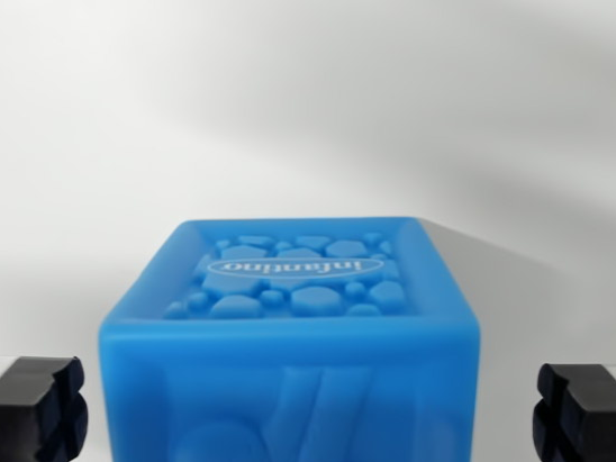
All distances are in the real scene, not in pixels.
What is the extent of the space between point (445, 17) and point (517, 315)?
0.069 metres

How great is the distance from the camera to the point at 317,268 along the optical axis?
0.101 meters

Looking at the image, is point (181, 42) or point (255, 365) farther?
point (181, 42)

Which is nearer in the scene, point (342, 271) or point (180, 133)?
point (342, 271)

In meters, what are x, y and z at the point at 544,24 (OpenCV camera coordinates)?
(0.048, -0.042, 0.114)

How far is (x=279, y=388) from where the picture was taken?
0.082 meters

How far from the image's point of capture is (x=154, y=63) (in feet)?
0.386

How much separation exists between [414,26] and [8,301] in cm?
10.9

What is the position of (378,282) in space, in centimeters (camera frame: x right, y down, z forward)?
(1.2, 0.9, 9.6)

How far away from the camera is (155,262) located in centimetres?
10.2

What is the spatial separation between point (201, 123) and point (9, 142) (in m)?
0.041

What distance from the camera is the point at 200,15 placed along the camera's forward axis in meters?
0.115

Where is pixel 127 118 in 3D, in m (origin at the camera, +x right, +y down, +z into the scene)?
(-0.038, -0.024, 0.121)

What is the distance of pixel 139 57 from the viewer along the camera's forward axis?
0.118 metres

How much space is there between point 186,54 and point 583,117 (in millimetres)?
84

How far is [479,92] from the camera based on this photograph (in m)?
0.118

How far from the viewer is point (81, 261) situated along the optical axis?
131 millimetres

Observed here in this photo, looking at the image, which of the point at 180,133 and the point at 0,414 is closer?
the point at 0,414

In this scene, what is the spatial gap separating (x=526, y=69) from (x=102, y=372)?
0.097m

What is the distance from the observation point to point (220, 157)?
0.404 ft

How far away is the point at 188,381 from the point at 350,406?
23 mm
